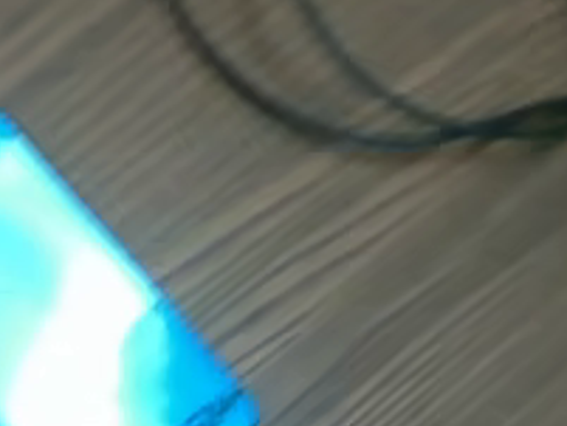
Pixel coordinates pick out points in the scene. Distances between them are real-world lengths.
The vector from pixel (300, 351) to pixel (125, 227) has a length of 80 mm.
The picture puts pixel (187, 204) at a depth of 356 mm.
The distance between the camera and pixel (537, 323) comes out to 375 mm.
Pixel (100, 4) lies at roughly 388 mm from the camera.
